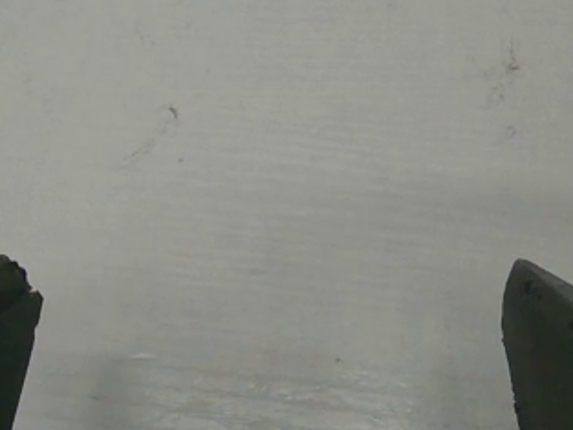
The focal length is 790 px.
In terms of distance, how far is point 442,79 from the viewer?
22.2 centimetres

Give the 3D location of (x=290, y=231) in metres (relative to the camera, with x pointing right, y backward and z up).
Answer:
(0.001, -0.203, -0.004)

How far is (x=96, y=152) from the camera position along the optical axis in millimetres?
214

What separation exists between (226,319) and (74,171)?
0.193 feet

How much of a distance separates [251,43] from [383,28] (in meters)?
0.039

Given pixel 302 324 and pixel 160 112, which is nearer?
pixel 302 324

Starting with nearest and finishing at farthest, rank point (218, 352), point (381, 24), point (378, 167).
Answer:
point (218, 352) < point (378, 167) < point (381, 24)

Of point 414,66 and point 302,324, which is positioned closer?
point 302,324

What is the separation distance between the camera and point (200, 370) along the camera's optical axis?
18.9 centimetres

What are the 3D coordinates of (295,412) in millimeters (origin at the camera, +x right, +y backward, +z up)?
(2, -184, -45)

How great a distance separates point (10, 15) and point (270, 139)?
0.294 feet

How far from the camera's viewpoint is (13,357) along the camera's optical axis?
137 mm

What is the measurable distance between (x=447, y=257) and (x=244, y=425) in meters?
0.065

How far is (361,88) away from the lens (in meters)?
0.221

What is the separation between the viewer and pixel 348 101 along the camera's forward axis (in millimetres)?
220

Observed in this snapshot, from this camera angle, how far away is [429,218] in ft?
0.670

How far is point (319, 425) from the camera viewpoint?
0.600 feet

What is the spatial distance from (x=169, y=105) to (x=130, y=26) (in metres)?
0.031

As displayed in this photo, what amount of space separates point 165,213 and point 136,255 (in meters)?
0.013

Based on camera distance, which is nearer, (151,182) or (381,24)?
(151,182)

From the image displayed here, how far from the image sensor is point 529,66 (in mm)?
224

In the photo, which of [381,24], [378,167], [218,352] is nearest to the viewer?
[218,352]

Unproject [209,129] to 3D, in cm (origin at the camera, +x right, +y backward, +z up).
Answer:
(-2.1, -21.7, 2.4)
